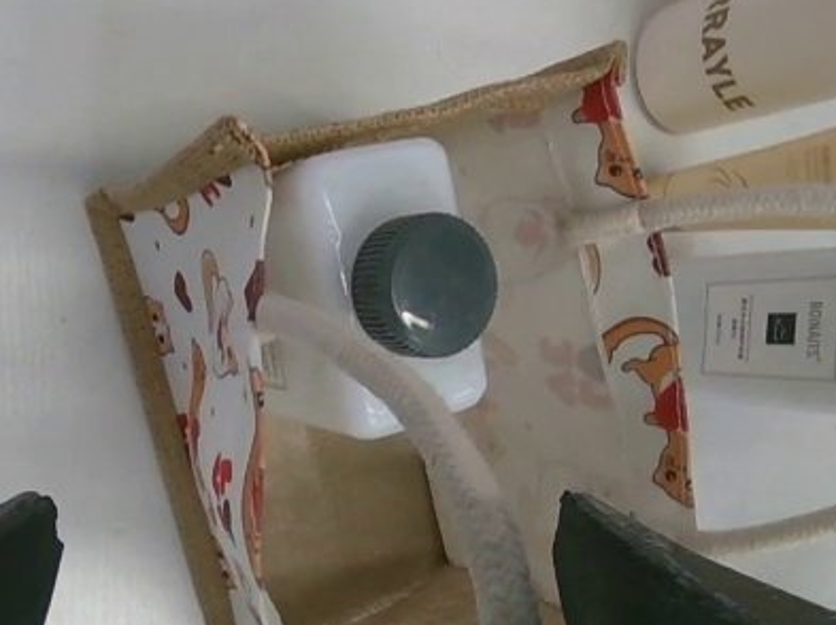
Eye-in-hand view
Measured across, the dark grey cap at (422, 279) comes to 0.04 m.
